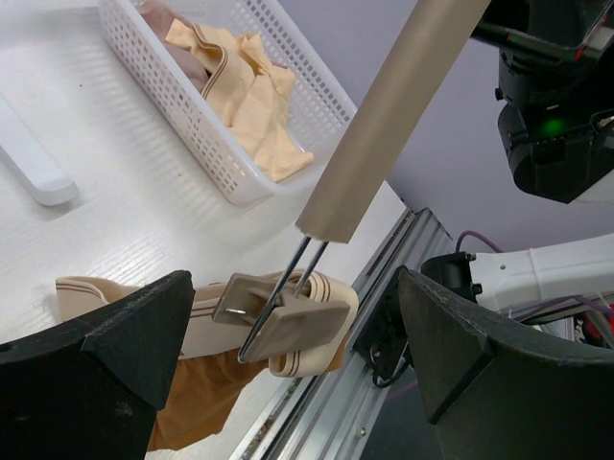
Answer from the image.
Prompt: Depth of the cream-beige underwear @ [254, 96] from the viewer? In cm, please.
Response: 50.6 centimetres.

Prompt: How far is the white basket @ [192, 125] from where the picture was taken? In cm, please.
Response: 41.6 centimetres.

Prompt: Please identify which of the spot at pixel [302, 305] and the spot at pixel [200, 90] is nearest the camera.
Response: The spot at pixel [302, 305].

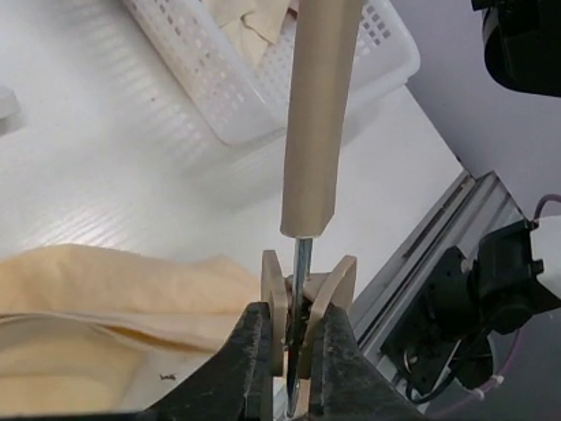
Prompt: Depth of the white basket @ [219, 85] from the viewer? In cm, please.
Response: 44.7 centimetres.

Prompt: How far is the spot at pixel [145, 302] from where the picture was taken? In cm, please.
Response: 39.3 centimetres.

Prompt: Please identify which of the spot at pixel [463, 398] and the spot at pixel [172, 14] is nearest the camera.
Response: The spot at pixel [172, 14].

